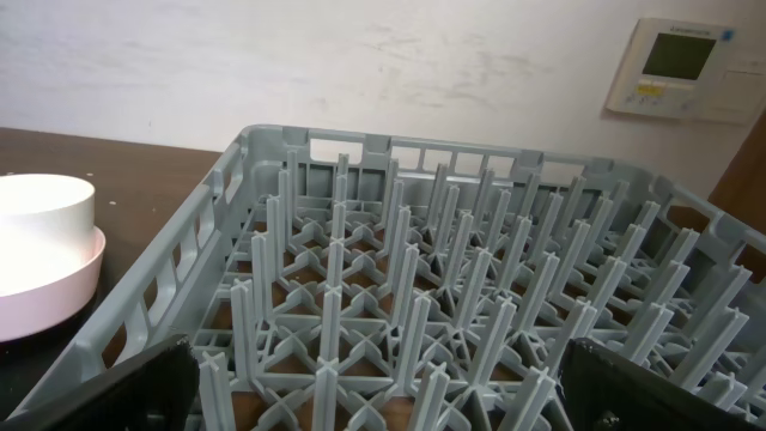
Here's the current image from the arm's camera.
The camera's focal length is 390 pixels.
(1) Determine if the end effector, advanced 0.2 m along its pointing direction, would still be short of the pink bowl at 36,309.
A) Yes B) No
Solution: B)
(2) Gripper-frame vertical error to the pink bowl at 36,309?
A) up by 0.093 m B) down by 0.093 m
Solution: B)
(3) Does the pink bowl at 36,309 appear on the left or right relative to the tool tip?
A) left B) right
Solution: A)
